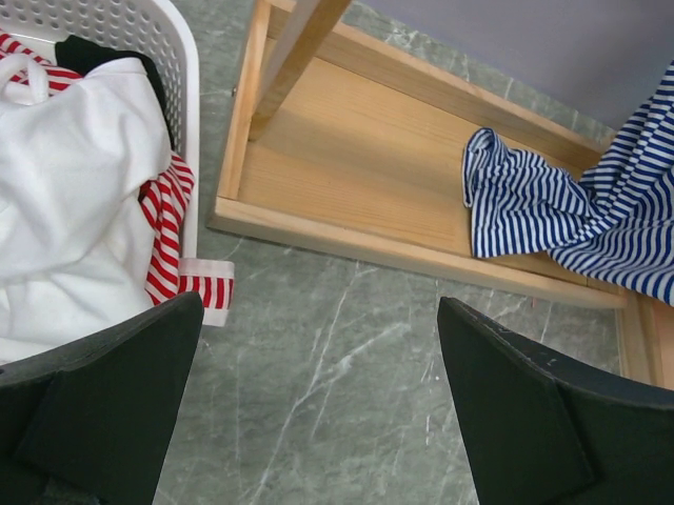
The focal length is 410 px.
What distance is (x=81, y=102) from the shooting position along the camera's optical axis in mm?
201

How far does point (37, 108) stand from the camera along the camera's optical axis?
0.184 meters

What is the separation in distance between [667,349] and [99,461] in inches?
33.59

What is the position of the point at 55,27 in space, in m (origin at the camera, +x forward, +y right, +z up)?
(0.340, -0.234, 0.190)

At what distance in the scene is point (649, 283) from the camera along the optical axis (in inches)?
15.49

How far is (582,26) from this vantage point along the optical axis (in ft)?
1.725

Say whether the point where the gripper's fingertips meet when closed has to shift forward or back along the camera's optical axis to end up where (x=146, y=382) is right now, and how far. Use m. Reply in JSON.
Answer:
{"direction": "back", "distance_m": 0.043}

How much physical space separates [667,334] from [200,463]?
751 millimetres

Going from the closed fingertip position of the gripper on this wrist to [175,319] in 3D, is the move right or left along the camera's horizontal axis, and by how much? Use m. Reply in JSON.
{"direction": "left", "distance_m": 0.043}

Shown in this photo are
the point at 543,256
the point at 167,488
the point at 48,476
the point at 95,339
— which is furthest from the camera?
the point at 543,256

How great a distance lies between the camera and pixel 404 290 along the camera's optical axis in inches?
18.79

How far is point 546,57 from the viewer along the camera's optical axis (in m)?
0.581

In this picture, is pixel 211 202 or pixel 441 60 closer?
pixel 211 202

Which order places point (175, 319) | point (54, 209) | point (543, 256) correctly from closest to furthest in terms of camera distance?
1. point (175, 319)
2. point (54, 209)
3. point (543, 256)

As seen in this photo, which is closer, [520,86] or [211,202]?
[211,202]

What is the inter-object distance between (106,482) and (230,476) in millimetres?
318

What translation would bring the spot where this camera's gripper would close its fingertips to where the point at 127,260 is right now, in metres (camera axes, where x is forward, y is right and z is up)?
(0.078, -0.109, 0.015)

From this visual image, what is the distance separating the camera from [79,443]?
3.11 inches

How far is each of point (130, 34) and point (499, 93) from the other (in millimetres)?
493

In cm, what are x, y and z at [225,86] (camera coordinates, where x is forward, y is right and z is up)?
(42.1, -11.3, 17.3)

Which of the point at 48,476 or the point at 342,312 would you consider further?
the point at 342,312

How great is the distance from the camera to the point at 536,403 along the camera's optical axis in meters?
0.076

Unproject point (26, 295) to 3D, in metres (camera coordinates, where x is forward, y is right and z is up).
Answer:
(0.207, -0.157, -0.020)

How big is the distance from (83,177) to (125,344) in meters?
0.134

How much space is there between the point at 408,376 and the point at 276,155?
0.921 feet

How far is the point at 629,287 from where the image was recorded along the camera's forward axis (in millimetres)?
409

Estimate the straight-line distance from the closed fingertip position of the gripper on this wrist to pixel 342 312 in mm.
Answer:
293
